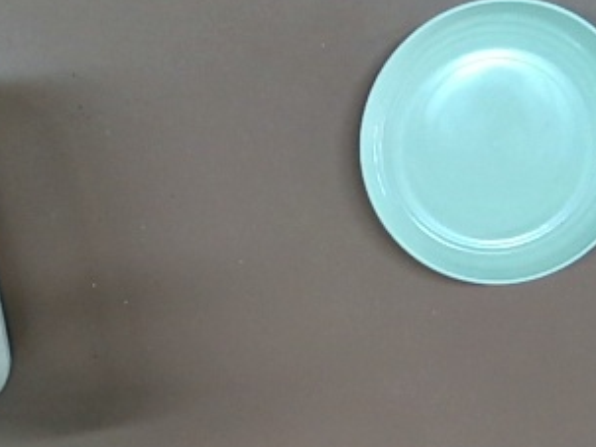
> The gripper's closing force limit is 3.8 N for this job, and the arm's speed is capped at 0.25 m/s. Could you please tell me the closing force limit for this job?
3.8 N
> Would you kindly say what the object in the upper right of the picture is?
It is a pale green plate.
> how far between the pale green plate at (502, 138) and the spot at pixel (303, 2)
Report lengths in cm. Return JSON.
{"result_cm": 17.1}
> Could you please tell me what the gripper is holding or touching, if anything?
Nothing that can be seen.
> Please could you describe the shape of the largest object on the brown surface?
It is round, with a raised rim.
